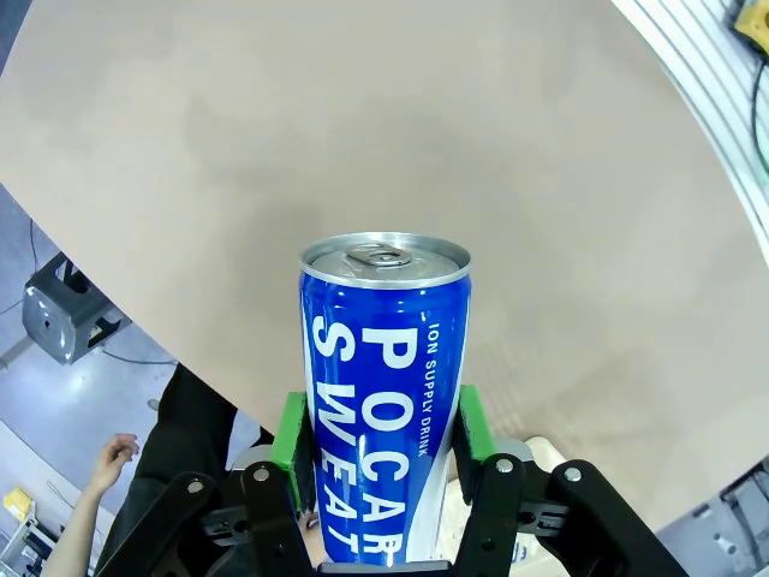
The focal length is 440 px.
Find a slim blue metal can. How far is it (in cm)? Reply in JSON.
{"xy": [382, 295], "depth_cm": 10.6}
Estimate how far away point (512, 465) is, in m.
0.10
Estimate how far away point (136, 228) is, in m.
0.42
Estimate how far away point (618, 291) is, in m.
0.39
